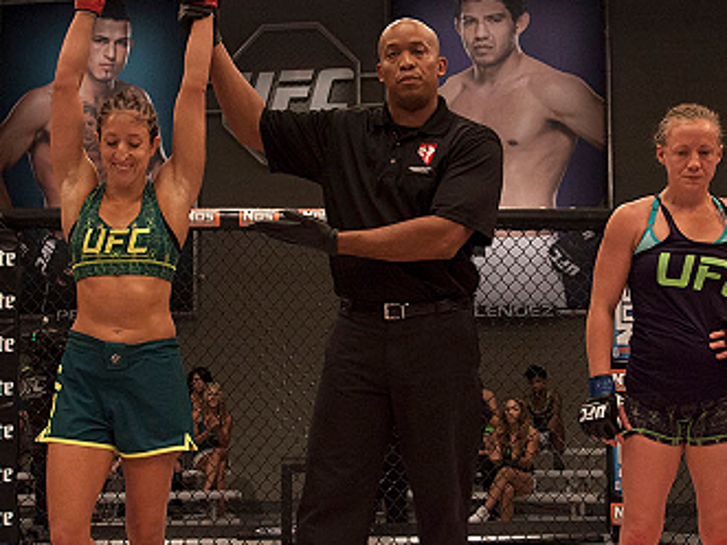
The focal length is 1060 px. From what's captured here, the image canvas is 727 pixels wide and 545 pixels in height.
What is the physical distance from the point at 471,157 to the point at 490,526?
362 centimetres

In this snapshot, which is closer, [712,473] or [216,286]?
[712,473]

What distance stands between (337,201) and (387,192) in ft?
0.51

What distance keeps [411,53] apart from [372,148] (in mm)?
266

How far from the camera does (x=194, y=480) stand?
25.3 ft

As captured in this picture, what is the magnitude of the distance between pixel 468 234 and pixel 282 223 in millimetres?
484

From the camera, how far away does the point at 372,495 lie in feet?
8.92

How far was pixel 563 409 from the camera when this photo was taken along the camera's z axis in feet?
29.3

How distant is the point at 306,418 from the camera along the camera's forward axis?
29.2 ft

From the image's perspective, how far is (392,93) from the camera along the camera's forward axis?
2788 mm

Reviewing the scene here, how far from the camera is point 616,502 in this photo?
5373 millimetres

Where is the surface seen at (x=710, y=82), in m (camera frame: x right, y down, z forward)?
(2.99, -1.64, 9.23)

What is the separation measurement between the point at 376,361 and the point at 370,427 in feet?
0.57

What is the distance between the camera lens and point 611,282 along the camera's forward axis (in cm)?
288

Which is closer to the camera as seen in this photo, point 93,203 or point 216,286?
point 93,203

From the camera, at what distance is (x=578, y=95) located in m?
9.07

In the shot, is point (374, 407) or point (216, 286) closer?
point (374, 407)

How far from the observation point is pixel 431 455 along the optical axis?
2694 mm

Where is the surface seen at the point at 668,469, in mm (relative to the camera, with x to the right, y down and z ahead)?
(788, 508, 2751)

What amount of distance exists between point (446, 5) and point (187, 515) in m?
4.85

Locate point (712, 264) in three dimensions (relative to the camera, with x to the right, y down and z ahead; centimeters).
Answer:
(91, -2, 277)
